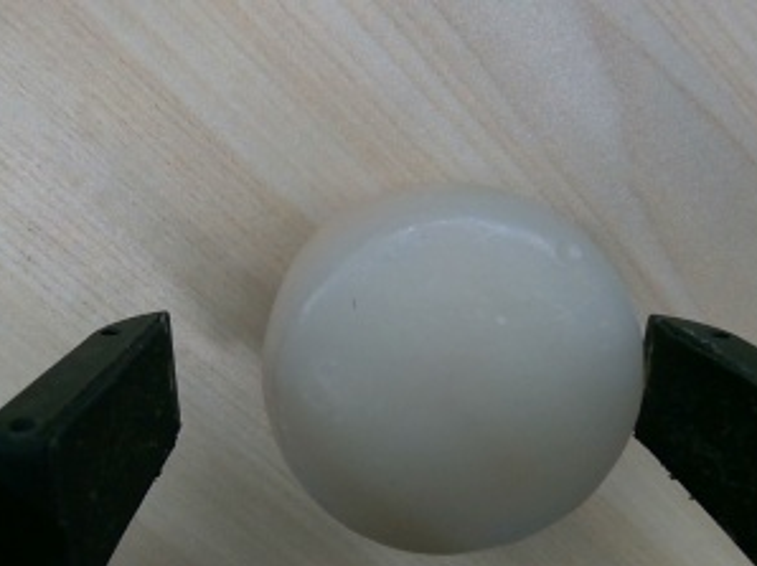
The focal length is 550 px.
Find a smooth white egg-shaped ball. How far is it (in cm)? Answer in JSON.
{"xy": [453, 341], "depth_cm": 7.8}
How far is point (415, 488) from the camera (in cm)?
9.6
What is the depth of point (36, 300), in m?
0.12
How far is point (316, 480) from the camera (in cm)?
9.8
